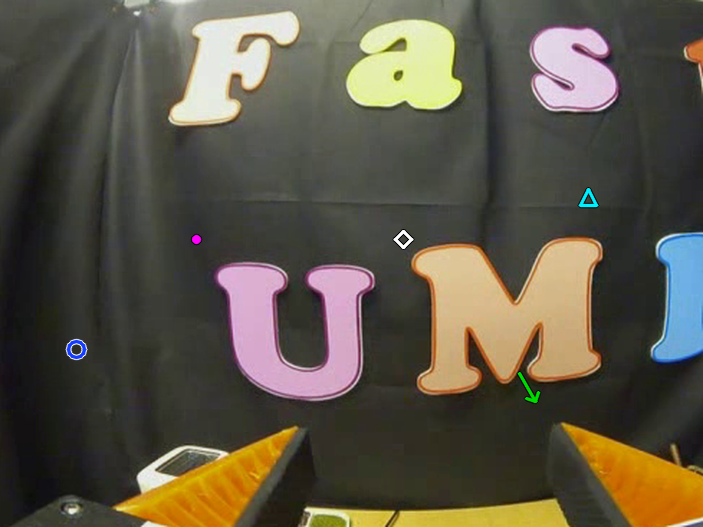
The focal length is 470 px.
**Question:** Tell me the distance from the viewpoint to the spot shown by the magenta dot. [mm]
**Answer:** 884 mm.

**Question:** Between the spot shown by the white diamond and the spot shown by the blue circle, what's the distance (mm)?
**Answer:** 768 mm.

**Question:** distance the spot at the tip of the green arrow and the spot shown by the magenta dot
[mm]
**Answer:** 740 mm.

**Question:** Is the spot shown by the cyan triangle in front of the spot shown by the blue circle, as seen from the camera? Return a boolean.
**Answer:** True

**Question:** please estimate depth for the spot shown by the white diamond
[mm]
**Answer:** 802 mm.

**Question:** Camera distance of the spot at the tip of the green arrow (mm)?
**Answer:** 772 mm.

